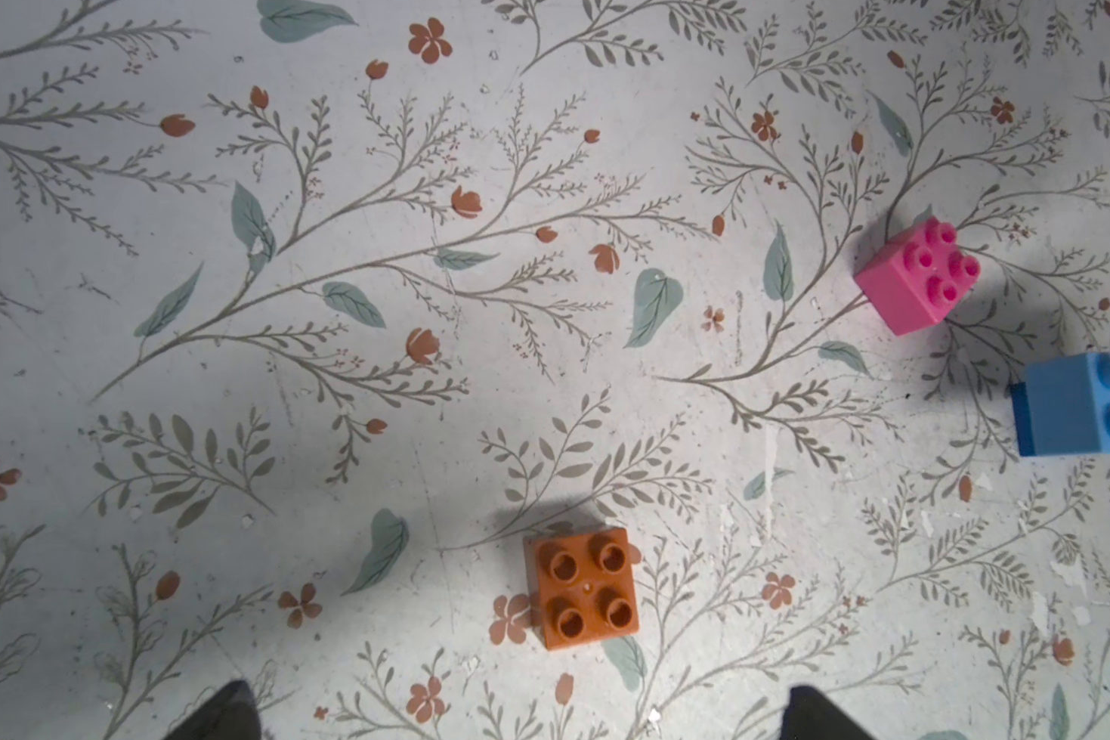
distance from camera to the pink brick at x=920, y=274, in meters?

Somewhere near 0.202 m.

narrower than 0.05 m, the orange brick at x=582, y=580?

yes

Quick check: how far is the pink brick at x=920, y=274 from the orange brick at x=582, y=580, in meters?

0.176 m or so.

